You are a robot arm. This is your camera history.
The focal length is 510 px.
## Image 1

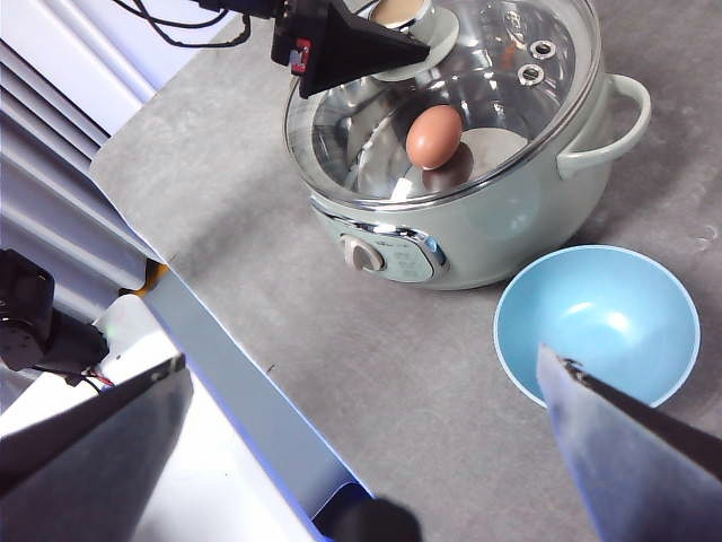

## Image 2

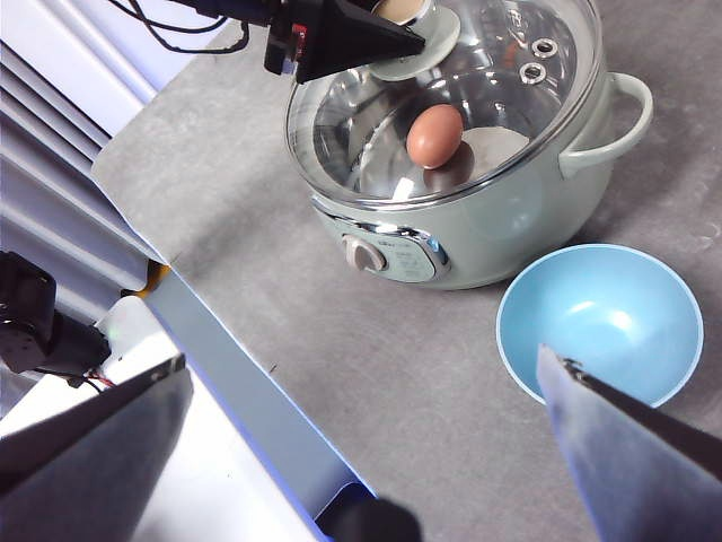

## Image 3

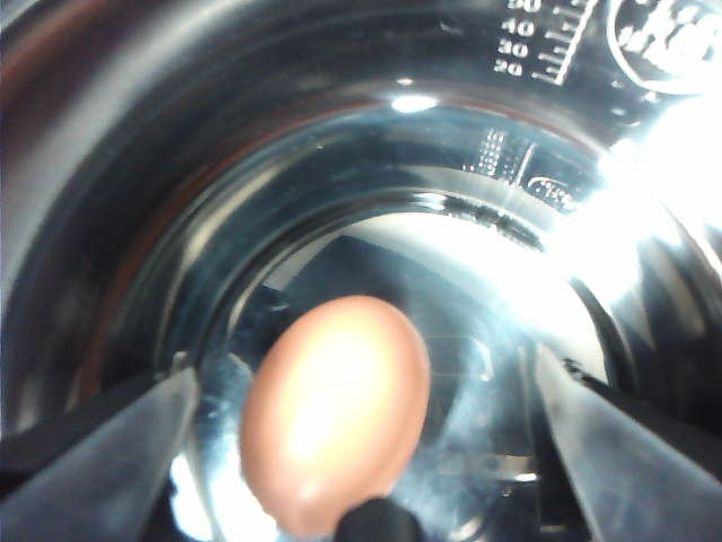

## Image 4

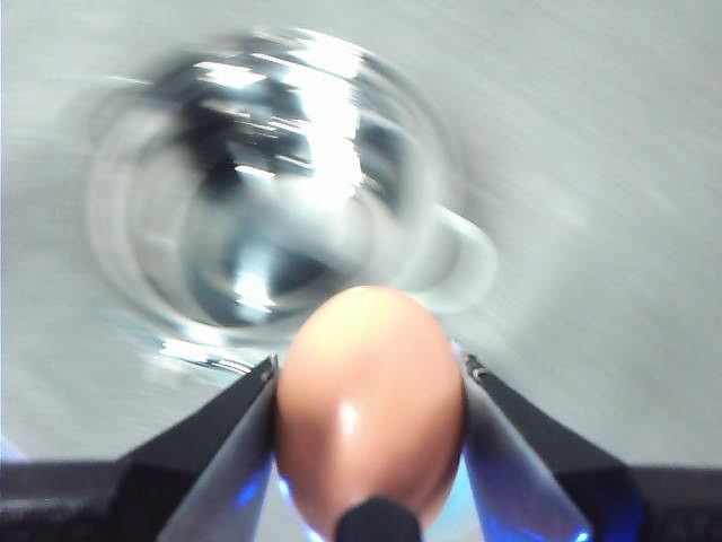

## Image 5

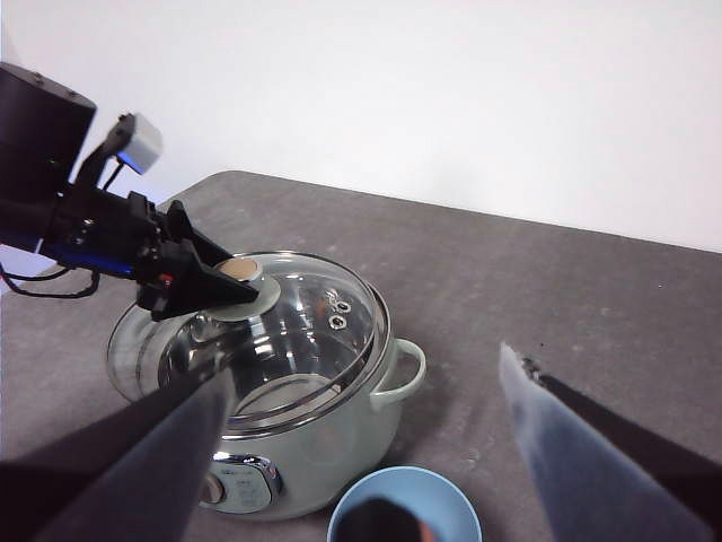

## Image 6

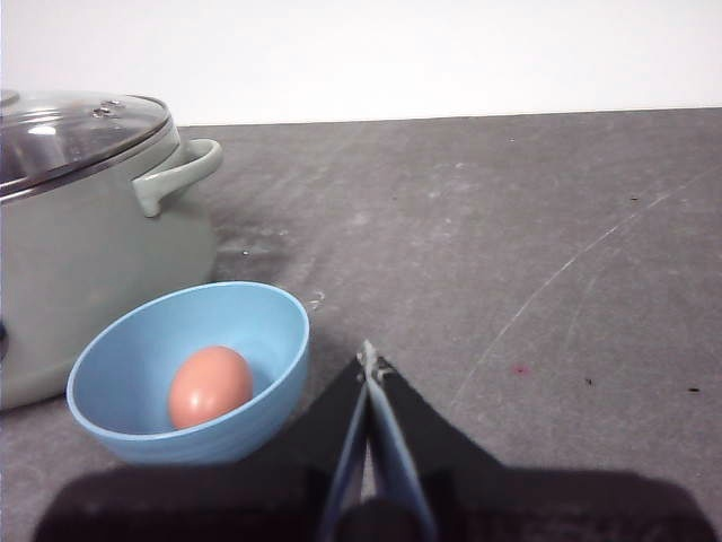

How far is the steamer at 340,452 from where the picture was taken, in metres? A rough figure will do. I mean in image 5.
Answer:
0.42 m
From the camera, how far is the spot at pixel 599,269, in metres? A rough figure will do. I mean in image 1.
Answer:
0.36 m
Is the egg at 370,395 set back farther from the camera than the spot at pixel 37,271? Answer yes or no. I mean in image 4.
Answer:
no
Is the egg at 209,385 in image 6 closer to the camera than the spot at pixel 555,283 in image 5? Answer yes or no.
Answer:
yes
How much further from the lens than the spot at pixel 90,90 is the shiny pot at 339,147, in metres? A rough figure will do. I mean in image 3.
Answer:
0.03 m
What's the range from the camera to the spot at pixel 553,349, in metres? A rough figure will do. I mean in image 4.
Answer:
0.43 m
